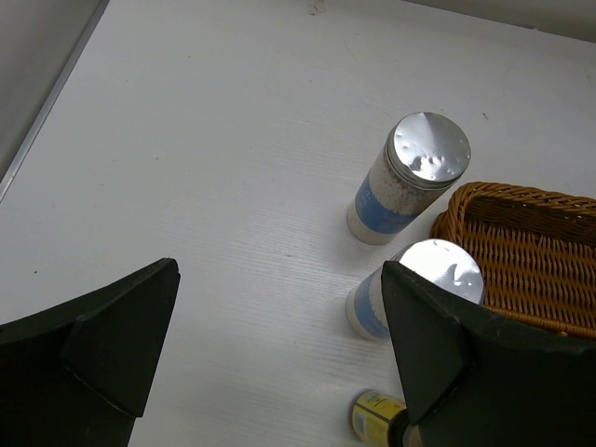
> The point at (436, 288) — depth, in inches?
4.3
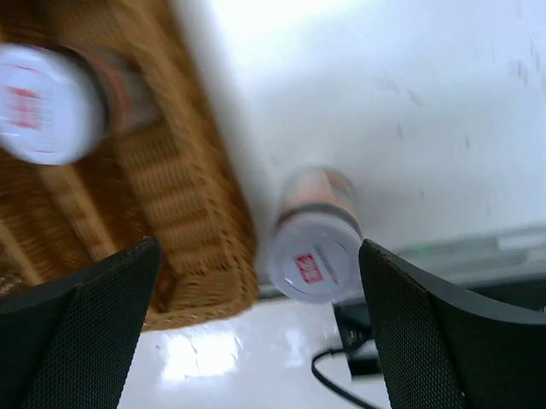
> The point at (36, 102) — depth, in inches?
6.9
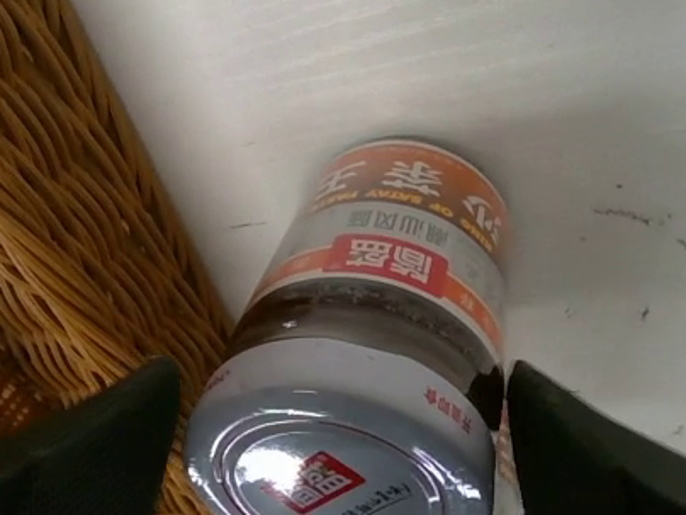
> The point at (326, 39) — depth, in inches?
6.7
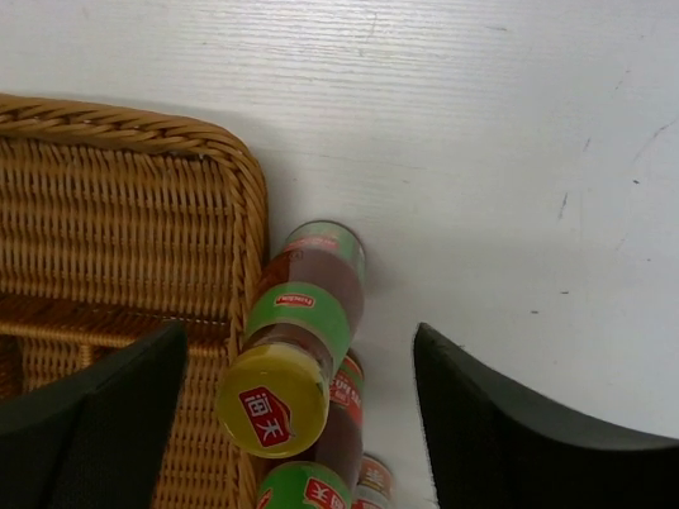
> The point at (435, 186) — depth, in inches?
12.2
